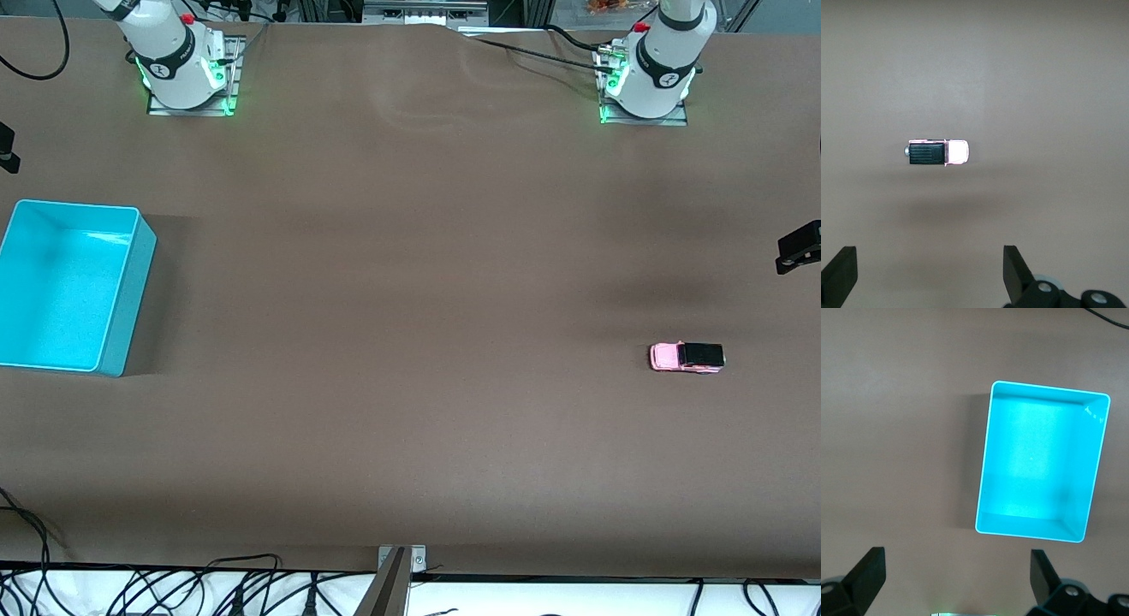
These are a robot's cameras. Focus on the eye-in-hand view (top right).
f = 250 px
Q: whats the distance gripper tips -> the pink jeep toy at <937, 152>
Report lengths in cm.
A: 34.2 centimeters
